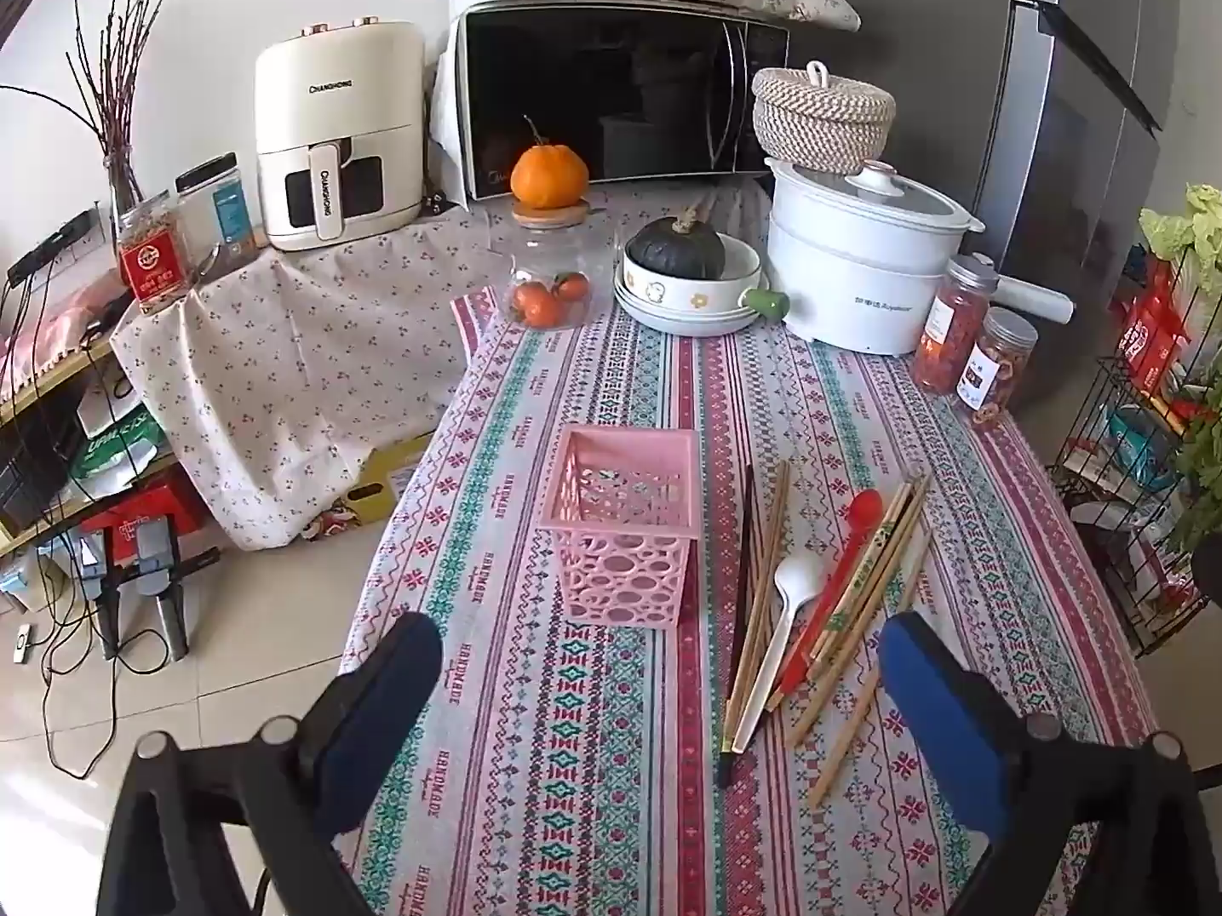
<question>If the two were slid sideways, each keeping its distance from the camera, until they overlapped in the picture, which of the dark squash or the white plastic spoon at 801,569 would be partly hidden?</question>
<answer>the dark squash</answer>
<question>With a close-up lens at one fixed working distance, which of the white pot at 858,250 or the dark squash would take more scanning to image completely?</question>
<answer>the white pot</answer>
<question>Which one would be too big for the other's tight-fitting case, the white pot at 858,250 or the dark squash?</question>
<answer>the white pot</answer>
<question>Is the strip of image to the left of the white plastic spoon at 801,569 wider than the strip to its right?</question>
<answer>yes</answer>
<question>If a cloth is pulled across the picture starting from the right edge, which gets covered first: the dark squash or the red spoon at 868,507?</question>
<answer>the red spoon</answer>
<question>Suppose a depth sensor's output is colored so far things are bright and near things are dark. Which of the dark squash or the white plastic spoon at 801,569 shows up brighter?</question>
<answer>the dark squash</answer>
